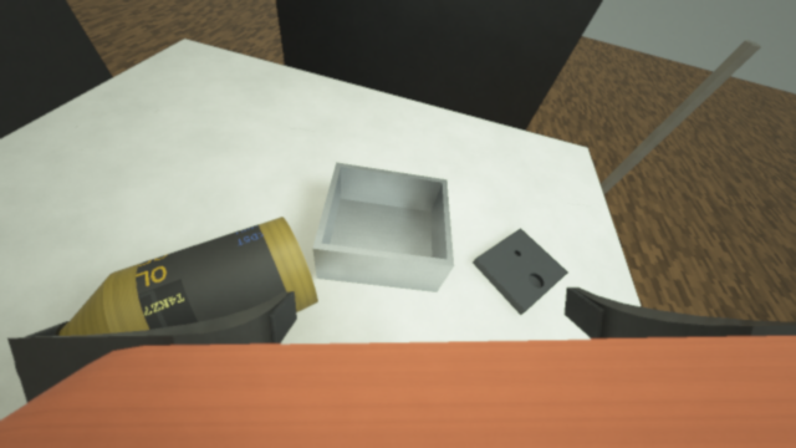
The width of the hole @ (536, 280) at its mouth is 1.3 cm.
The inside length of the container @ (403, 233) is 8.3 cm.
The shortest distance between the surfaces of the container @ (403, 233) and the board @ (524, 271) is 3.2 cm.
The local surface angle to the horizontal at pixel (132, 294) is 2 deg.
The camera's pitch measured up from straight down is 38 deg.
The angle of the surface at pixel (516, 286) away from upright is 90 deg.
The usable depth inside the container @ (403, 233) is 3.8 cm.
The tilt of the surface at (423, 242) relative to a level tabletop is 0 deg.
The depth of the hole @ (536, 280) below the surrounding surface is 0.5 cm.
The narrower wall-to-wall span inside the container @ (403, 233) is 7.4 cm.
